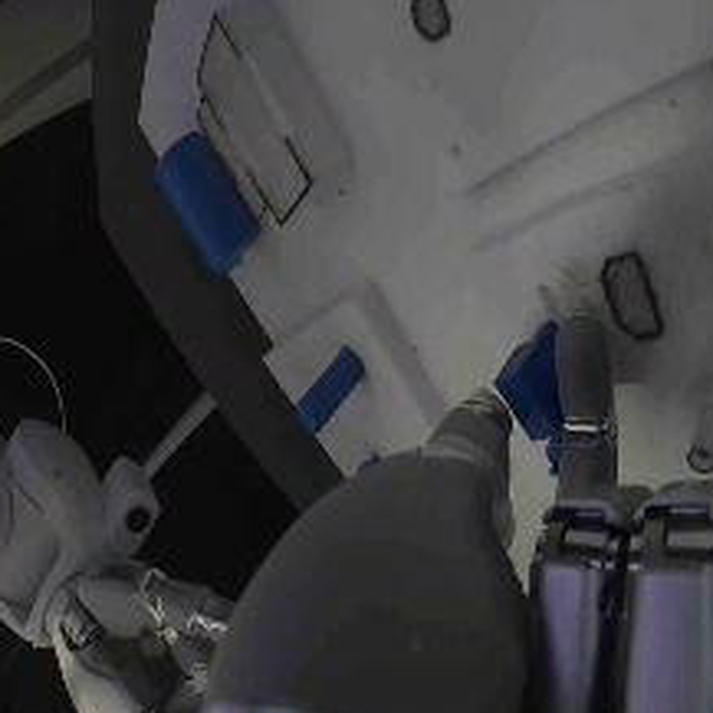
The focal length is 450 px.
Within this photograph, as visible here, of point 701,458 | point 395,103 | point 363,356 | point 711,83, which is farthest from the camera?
point 363,356

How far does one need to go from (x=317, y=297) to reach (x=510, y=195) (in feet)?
0.456

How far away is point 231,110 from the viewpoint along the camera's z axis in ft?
0.603

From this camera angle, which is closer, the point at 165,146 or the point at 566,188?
the point at 566,188

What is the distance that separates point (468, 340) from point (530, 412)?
60mm

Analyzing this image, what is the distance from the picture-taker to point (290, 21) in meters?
0.162

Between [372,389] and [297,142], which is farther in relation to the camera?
[372,389]

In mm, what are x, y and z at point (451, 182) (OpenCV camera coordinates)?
(27, -43, 135)

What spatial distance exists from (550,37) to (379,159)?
0.270ft

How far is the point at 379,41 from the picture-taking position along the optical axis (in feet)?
0.422

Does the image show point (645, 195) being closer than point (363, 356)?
Yes

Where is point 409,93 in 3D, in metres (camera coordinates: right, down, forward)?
(0.012, -0.064, 0.130)

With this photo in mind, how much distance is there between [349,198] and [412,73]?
67mm

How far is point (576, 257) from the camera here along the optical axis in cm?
11.4

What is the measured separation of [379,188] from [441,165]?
34 millimetres

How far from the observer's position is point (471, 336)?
0.576 ft

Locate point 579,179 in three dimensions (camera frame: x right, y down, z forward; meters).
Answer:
(0.058, -0.041, 0.110)

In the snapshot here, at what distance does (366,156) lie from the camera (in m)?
0.169

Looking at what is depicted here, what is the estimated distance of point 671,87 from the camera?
0.080 metres

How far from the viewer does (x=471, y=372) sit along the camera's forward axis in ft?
0.613

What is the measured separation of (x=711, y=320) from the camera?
8.9cm

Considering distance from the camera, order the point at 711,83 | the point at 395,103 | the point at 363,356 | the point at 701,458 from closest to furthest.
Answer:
1. the point at 711,83
2. the point at 701,458
3. the point at 395,103
4. the point at 363,356

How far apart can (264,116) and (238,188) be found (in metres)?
0.068
